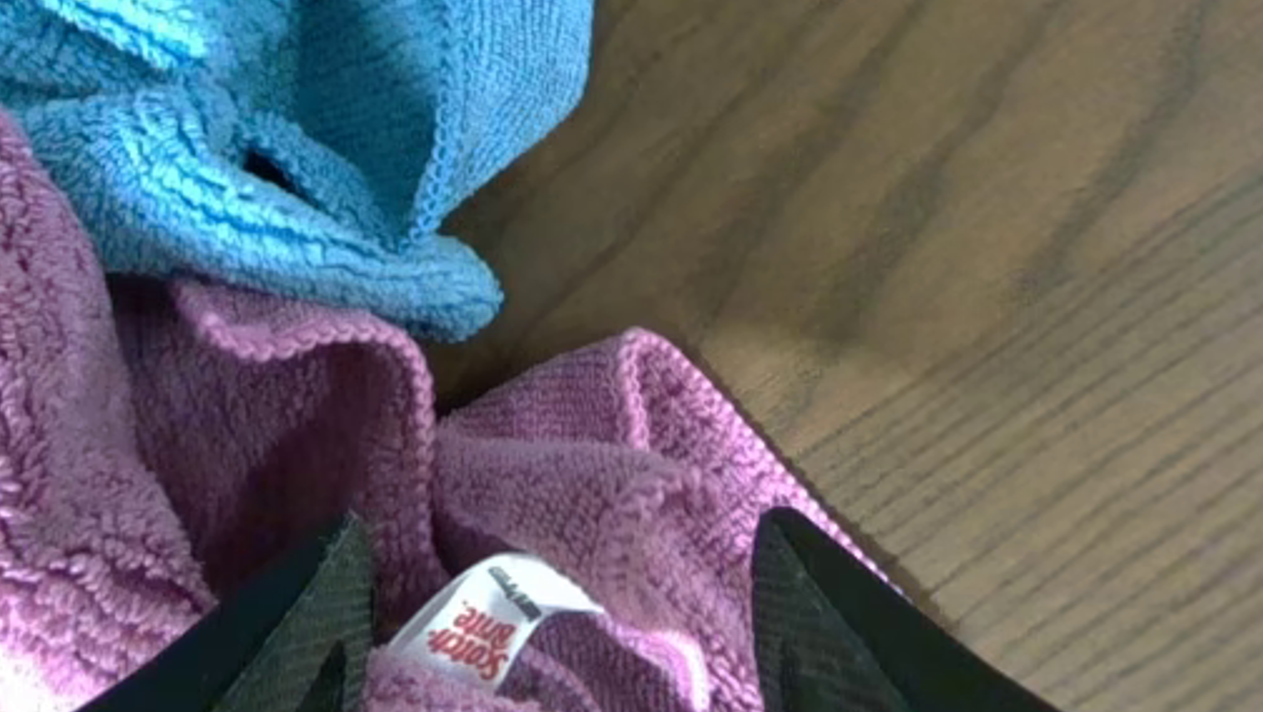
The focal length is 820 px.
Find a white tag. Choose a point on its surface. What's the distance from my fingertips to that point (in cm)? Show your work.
Where the fingertips would meet: pixel (550, 573), depth ≈ 9.5 cm
White tag: pixel (467, 633), depth ≈ 10.8 cm
Forward = object depth - fingertip depth = 10.8 - 9.5 = 1.3 cm
Right of the fingertips ≈ -1.1 cm
Down from the fingertips ≈ 1.3 cm
Straight-line distance = √(forward² + right² + down²) = √(1.3² + (-1.1)² + 1.3²) = 2.1 cm
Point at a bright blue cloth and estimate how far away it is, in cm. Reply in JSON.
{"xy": [266, 11], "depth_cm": 13.9}
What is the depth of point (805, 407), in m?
0.145
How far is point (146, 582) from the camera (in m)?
0.089
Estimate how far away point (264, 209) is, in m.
0.120
